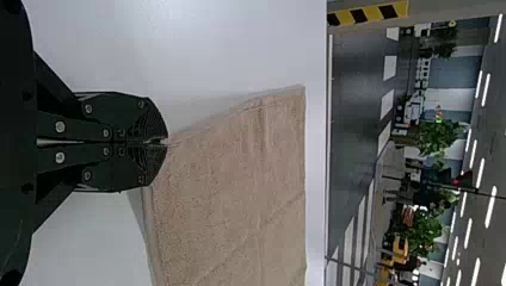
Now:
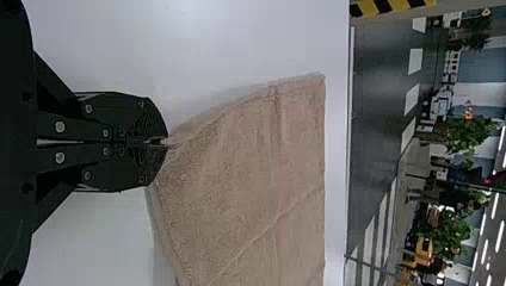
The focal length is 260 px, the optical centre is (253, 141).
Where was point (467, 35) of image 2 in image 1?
[436, 43]
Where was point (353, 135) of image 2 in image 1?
[333, 139]
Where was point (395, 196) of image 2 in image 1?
[373, 197]
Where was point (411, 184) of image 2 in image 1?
[387, 185]
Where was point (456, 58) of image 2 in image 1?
[427, 66]
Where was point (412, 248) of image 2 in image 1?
[389, 247]
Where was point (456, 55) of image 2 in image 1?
[427, 62]
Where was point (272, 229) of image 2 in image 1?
[256, 234]
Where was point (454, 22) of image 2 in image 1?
[424, 31]
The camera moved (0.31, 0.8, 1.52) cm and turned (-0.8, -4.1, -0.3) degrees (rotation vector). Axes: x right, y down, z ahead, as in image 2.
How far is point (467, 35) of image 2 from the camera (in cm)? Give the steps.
In image 1: (436, 43)
Lens distortion: small
Corrected for the turn = (436, 43) rotated by (0.8, 4.1, 0.3) degrees = (467, 34)
Disparity in y = 34 - 35 = -1 px, too small to triangulate
Depth ≈ 1063.0 cm
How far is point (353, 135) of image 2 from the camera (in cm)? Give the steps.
In image 1: (333, 139)
Lens distortion: small
Corrected for the turn = (333, 139) rotated by (0.8, 4.1, 0.3) degrees = (354, 136)
Disparity in x = 354 - 353 = 1 px, too small to triangulate
Depth ≈ 323.4 cm
